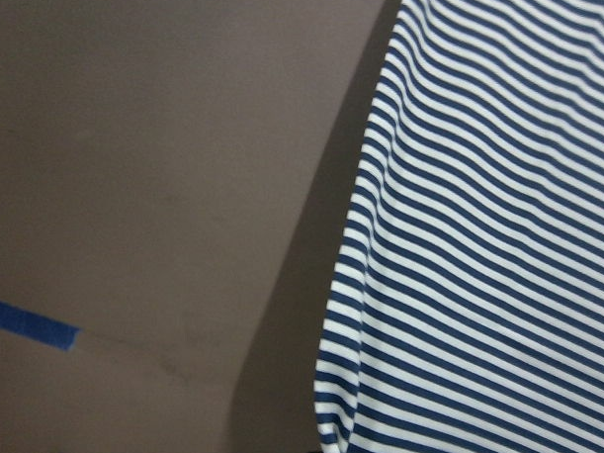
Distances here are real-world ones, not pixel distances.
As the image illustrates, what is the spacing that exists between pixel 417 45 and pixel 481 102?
0.048 m

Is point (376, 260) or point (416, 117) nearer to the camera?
point (376, 260)

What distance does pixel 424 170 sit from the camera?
0.232 m

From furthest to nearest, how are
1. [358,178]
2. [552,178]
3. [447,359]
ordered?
[552,178]
[447,359]
[358,178]

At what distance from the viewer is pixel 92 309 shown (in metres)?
0.208

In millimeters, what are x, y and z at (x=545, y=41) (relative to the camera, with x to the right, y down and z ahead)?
(141, -108, 268)

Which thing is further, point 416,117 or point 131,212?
point 416,117

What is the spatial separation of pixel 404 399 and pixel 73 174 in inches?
7.16

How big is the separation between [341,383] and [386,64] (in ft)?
0.457

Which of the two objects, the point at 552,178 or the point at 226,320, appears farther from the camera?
the point at 552,178

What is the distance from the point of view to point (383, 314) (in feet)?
0.692

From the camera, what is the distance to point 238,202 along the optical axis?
8.55 inches

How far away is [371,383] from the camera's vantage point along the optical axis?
204 millimetres

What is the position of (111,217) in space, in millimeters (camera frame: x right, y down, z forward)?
(-88, -4, 211)

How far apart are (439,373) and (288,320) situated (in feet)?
0.243

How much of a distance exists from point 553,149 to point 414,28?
10.6 centimetres

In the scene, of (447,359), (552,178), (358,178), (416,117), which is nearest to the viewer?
(358,178)

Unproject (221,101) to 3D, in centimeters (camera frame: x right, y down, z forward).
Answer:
(-3.8, -5.9, 21.9)

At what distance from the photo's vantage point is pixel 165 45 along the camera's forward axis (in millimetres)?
217

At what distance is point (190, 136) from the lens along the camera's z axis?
216 millimetres

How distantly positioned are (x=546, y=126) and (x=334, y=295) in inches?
6.81

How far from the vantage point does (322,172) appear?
0.222 meters

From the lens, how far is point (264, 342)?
216mm
